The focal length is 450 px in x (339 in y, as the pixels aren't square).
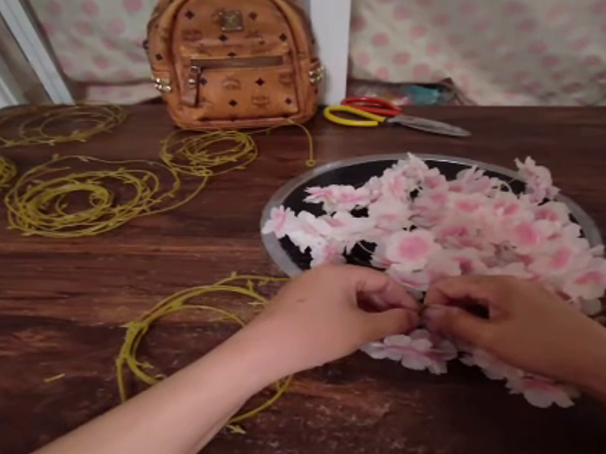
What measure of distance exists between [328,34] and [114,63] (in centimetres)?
36.8

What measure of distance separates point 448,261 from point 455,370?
4.23 inches

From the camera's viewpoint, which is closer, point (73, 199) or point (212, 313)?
point (212, 313)

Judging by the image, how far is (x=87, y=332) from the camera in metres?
0.331

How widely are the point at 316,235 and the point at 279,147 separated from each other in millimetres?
255

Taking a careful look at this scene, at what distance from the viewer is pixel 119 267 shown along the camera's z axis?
0.394m

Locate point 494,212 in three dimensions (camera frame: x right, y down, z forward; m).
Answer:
(0.148, -0.014, 0.347)

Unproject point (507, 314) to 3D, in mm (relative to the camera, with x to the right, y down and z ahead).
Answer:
(119, 68, 254)

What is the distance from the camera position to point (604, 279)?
0.307 m

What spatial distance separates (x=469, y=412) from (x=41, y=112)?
738 mm

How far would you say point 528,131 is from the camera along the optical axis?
0.600 meters

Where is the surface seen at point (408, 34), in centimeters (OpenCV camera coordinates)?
(16.1, -38.4, 71.8)

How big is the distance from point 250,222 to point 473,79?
59.0 centimetres

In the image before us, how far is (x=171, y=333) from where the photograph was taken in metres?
0.330

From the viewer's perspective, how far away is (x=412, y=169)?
1.514ft

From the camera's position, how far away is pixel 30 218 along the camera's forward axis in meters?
0.448

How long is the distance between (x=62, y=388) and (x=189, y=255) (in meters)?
0.167

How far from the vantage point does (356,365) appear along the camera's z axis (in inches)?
11.83

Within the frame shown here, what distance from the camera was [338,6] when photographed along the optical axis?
59.5cm
